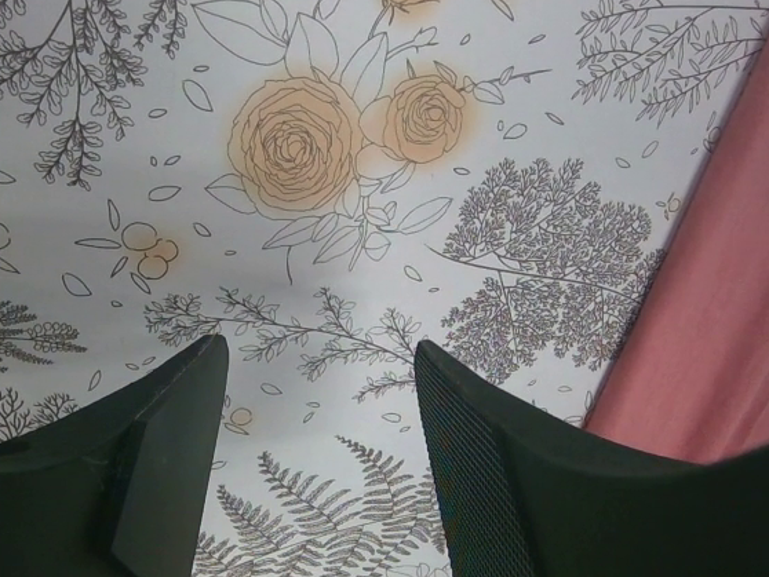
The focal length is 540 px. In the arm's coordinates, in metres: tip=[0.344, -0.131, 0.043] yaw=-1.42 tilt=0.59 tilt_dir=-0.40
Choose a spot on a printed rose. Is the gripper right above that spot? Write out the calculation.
Printed rose: pixel (296, 138)
Where the gripper would land: (287, 308)
Gap right in the picture ≈ 0.004 m
Gap up in the picture ≈ 0.053 m
Picture right, in the arm's axes = (cos(yaw), sin(yaw)) = (cos(-1.42), sin(-1.42)) = (0.150, -0.989)
Picture up, in the arm's axes = (-sin(yaw), cos(yaw)) = (0.989, 0.150)
Move = gap right * picture right + gap up * picture up = 0.004 * (0.150, -0.989) + 0.053 * (0.989, 0.150) = (0.053, 0.004) m
Goal = tip + move = (0.344, -0.131) + (0.053, 0.004) = (0.397, -0.127) m
Length of the move = sqrt(0.053^2 + 0.004^2) = 0.053 m
Lined up (within 0.02 m)? 0.053 >= 0.02, so no
